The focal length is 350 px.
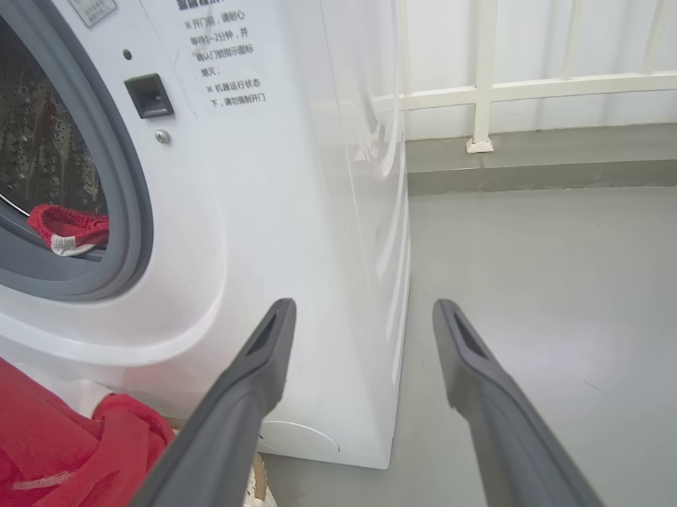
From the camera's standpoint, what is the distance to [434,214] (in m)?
0.995

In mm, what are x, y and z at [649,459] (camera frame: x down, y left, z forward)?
(264, -401, 388)

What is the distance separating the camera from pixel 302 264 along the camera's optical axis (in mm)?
234

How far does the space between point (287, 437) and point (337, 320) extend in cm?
24.6

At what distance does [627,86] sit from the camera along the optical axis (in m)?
0.914

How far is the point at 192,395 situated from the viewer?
0.394 m

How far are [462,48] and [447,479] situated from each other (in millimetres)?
1075

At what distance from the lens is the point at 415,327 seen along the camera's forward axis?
65.2 centimetres

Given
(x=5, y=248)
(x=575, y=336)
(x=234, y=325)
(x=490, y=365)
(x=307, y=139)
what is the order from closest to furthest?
(x=490, y=365) < (x=307, y=139) < (x=234, y=325) < (x=5, y=248) < (x=575, y=336)

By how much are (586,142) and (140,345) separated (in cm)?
123.5

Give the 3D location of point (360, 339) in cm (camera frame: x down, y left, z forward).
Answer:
(7.1, -1.8, 27.6)

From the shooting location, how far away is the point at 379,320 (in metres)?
0.362

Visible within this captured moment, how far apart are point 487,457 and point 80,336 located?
18.78 inches

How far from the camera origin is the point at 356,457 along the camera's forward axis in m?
0.414

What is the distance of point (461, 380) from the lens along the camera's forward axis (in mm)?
77

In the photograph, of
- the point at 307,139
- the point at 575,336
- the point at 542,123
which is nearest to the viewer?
the point at 307,139

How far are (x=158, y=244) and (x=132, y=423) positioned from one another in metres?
0.186

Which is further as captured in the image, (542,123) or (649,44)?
(542,123)

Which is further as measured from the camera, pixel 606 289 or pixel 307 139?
pixel 606 289

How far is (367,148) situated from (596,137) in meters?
1.088

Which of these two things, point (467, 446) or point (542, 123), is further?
point (542, 123)

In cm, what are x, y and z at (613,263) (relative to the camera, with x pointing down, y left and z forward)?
(1.9, -58.0, 68.9)

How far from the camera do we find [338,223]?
8.68 inches
